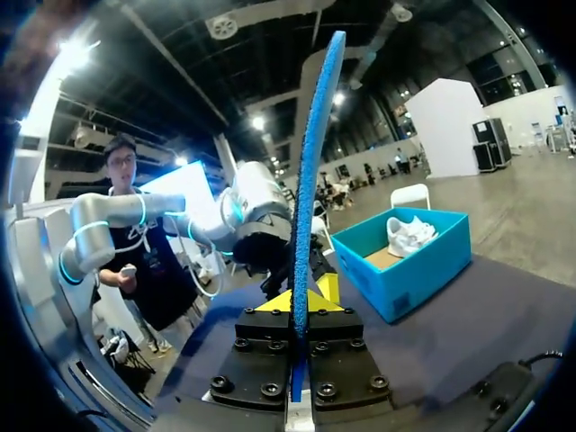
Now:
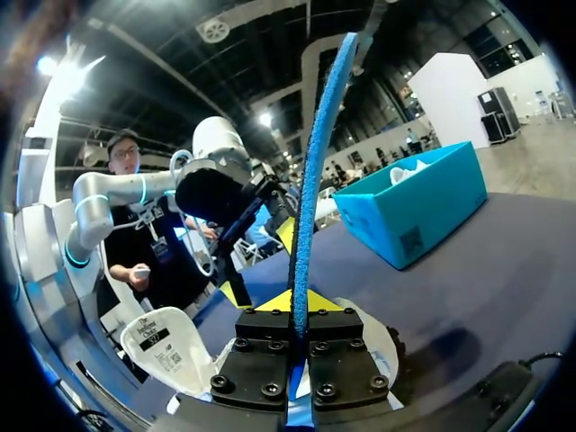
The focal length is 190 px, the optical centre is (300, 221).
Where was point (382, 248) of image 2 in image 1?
[376, 303]
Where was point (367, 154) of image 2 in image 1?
[355, 168]
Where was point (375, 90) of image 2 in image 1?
[370, 105]
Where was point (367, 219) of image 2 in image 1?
[369, 280]
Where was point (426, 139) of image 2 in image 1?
[415, 160]
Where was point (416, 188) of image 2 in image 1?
[414, 264]
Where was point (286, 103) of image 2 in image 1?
[281, 109]
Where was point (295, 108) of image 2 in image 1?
[289, 115]
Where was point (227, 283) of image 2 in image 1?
hidden
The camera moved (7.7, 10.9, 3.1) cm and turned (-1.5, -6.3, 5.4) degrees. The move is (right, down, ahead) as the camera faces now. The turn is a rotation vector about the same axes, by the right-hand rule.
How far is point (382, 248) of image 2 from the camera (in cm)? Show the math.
Same point in image 1: (376, 303)
Lens distortion: too large to triangulate
Depth ≈ 34.5 cm
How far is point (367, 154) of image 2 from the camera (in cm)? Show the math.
Same point in image 1: (355, 168)
Lens distortion: too large to triangulate
Depth ≈ 659.8 cm
